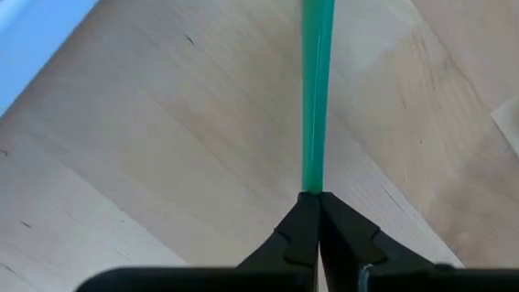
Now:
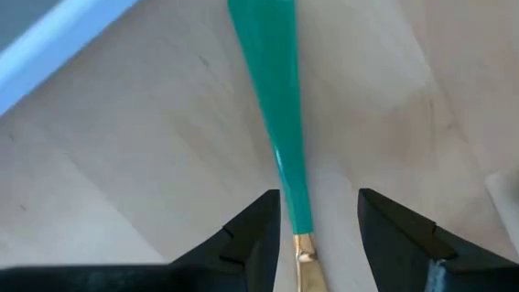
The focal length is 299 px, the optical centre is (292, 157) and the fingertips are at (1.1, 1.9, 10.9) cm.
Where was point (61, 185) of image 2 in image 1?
[64, 195]
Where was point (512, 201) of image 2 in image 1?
out of view
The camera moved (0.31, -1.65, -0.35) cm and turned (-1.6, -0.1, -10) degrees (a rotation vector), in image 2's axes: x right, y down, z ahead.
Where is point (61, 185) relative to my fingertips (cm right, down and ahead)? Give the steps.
In image 1: (64, 195)
Lens distortion: small
Without the rotation = (64, 195) rotated by (1.6, 0.1, 10) degrees = (63, 147)
Shift in y = 147 - 185 = -38 px
Pixels from centre = 147 - 157 = -10 px
Depth = (focal length * move down - pixels from centre * move ahead) / shift = (299 * (-1.65) - (-10) * (-0.35)) / (-38) = (-493.35 - 3.5) / (-38) = -496.85 / (-38) = 13.1 cm
Right of the camera ~ -10.3 cm
Down from the camera ~ 1.3 cm
Offset = (right, down, depth) - fingertips = (-10.3, 1.3, 13.1) - (1.1, 1.9, 10.9) = (-11.4, -0.6, 2.2) cm
Would the fingertips close on that exact spot? no
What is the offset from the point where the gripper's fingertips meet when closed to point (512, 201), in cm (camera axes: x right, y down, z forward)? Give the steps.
In image 1: out of view, so can't triangulate
Depth by eye ~ 13.0 cm
Right of the camera ~ 9.7 cm
Down from the camera ~ 2.0 cm
Offset = (right, down, depth) - fingertips = (9.7, 2.0, 13.0) - (1.1, 1.9, 10.9) = (8.6, 0.1, 2.1) cm
Would the fingertips close on that exact spot? no
